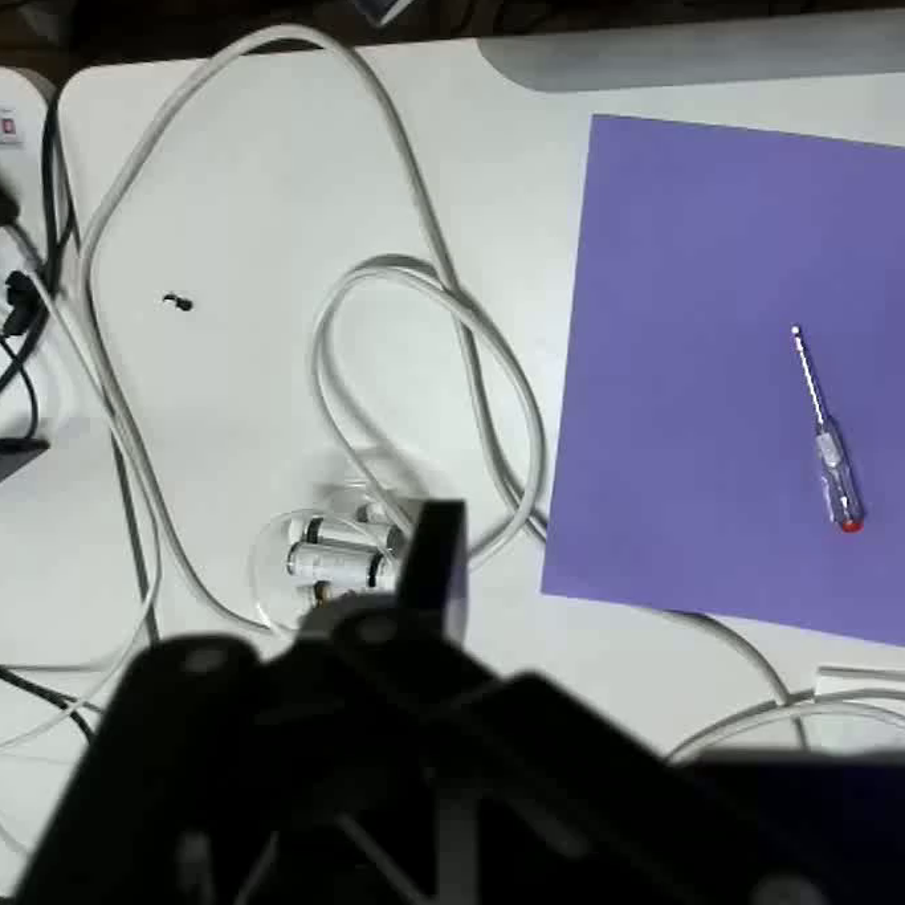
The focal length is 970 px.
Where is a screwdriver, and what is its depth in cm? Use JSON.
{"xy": [831, 449], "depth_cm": 63.1}
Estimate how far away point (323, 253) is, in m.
0.671
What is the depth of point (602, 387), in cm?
65.9
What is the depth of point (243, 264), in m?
0.688
